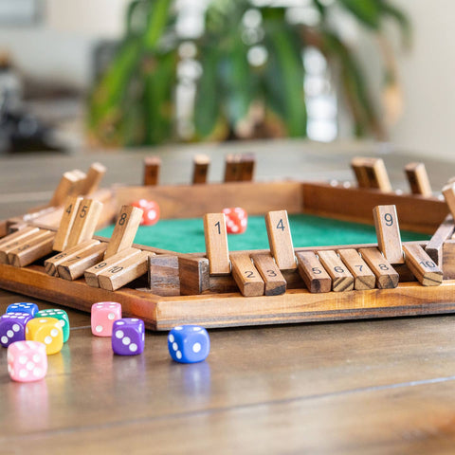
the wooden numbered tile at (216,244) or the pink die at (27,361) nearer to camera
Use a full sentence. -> Between the wooden numbered tile at (216,244) and the pink die at (27,361), the one that comes first in depth is the pink die.
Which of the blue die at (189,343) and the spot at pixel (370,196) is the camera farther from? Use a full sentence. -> In terms of distance to the camera, between the blue die at (189,343) and the spot at pixel (370,196) the larger belongs to the spot at pixel (370,196).
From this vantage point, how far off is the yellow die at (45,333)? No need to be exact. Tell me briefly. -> The depth of the yellow die at (45,333) is 56 centimetres.
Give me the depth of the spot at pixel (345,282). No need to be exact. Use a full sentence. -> The range from the camera to the spot at pixel (345,282) is 60 centimetres.
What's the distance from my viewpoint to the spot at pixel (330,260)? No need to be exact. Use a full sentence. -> The z-distance from the camera to the spot at pixel (330,260) is 62 centimetres.
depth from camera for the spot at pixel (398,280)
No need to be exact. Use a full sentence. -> The z-distance from the camera to the spot at pixel (398,280) is 62 centimetres.
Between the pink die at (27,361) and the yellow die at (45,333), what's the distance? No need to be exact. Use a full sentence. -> The straight-line distance between the pink die at (27,361) and the yellow die at (45,333) is 4 centimetres.
